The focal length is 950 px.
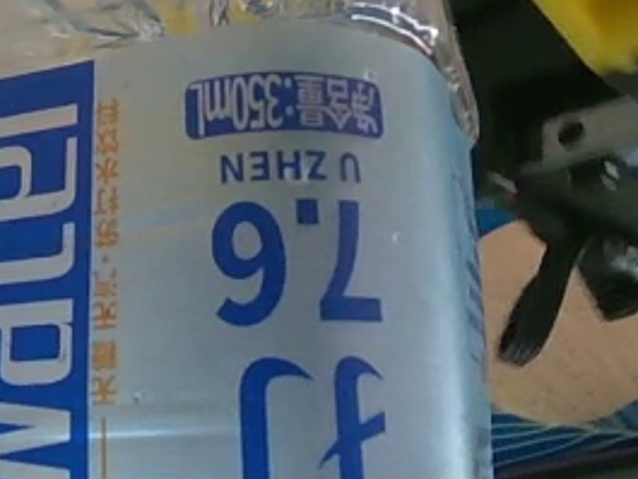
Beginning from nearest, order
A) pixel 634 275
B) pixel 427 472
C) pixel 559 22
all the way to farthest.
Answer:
pixel 427 472, pixel 559 22, pixel 634 275

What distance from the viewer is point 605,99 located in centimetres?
20.1

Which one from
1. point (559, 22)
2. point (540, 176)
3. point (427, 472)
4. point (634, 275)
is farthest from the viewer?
point (634, 275)

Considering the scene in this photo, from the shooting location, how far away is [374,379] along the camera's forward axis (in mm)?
80

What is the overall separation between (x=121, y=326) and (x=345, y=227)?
2.1 cm

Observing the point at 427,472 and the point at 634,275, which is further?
the point at 634,275

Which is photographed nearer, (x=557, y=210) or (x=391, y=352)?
(x=391, y=352)

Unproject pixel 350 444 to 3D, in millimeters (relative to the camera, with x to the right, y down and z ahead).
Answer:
(2, 16, 78)

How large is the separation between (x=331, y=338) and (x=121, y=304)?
1.8 cm

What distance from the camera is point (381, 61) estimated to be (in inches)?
3.47

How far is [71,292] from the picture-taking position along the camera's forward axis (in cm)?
7.9

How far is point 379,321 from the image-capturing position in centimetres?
8.2

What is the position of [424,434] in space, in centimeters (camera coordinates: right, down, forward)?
(0.9, 1.6, 8.2)

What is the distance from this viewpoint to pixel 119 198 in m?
0.081

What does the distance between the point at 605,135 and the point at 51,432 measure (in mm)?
149

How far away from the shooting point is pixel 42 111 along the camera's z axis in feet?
0.271

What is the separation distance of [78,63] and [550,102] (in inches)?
5.68

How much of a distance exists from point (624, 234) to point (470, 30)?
6.2cm

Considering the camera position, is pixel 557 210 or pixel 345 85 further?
pixel 557 210

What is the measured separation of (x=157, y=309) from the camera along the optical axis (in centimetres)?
7.8

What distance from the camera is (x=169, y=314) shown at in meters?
0.078

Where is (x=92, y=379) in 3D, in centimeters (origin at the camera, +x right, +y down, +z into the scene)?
(-1.9, 1.2, 7.7)
